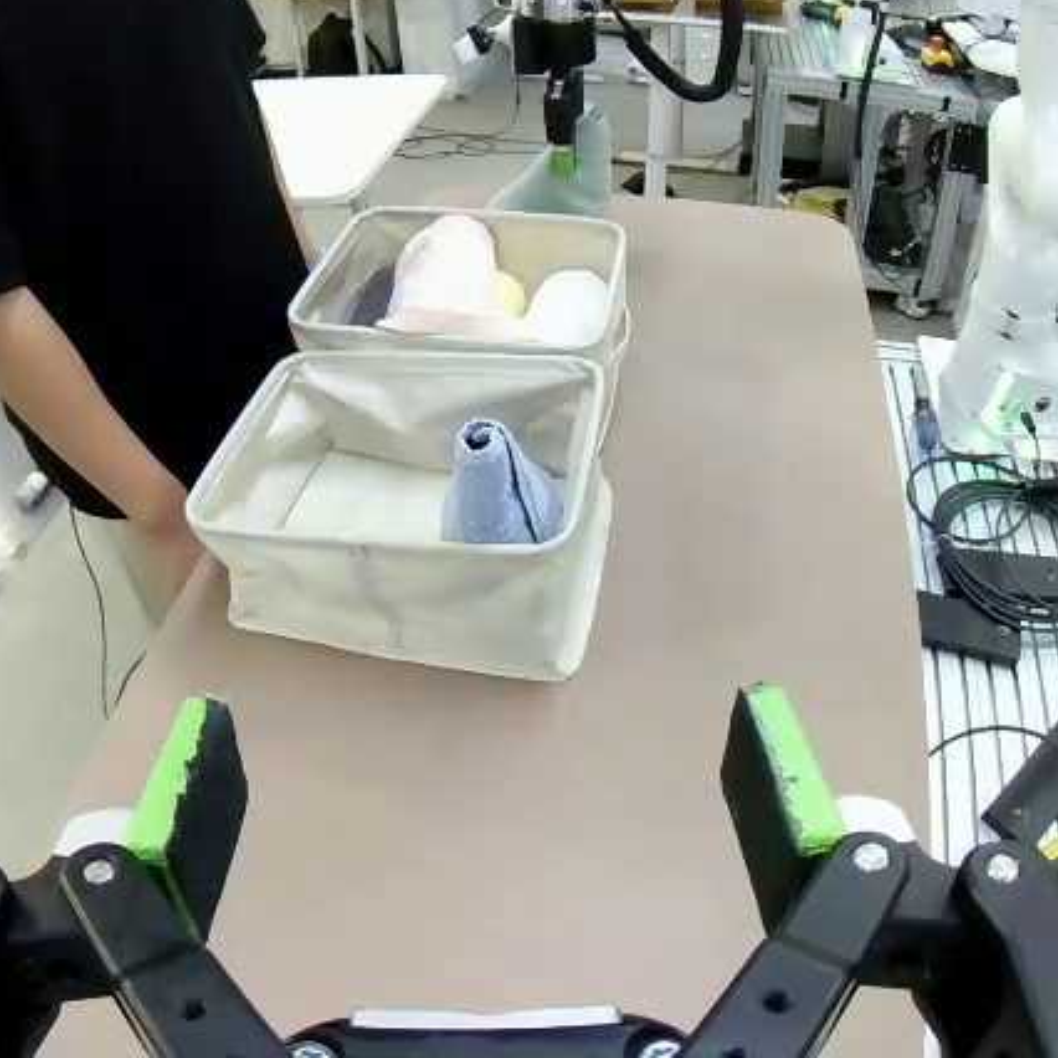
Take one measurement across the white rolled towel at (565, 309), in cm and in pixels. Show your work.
Actual size: about 8.0 cm
Edges: (527, 309), (609, 309)
Size in pixels = 609 - 527 = 82 px
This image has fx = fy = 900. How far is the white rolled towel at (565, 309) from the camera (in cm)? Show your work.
Distance = focal length * actual size / size in pixels = 900 * 8.0 / 82 = 87.8 cm
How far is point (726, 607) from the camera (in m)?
0.672
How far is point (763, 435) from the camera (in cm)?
81.2
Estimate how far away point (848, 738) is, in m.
0.575
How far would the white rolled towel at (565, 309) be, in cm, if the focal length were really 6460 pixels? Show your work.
Distance = focal length * actual size / size in pixels = 6460 * 8.0 / 82 = 630.2 cm
